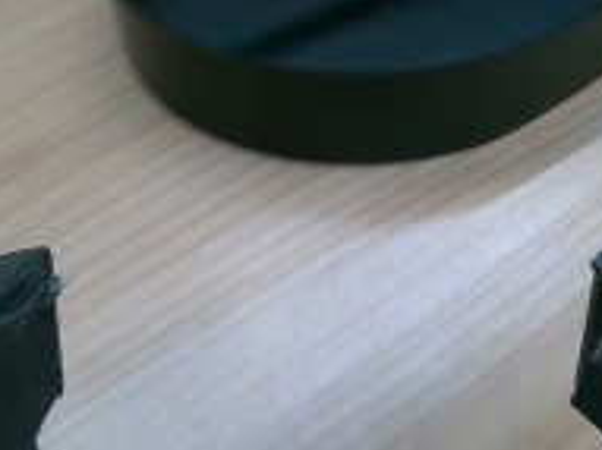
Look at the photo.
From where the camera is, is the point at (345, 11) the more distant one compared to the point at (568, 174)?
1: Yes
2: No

1: Yes

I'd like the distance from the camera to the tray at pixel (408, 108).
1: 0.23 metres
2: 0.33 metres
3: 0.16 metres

3: 0.16 metres

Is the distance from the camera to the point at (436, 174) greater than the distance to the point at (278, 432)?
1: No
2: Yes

2: Yes

